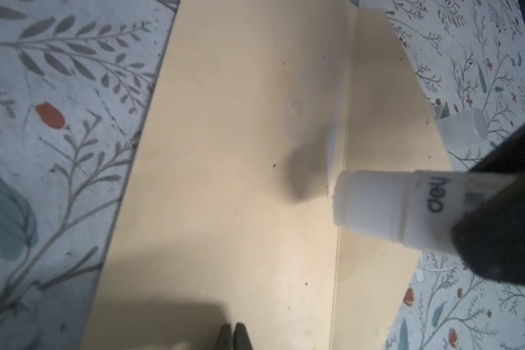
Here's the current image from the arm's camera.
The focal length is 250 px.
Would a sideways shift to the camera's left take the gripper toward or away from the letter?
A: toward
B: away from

B

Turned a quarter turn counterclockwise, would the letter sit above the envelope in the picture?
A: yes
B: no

A

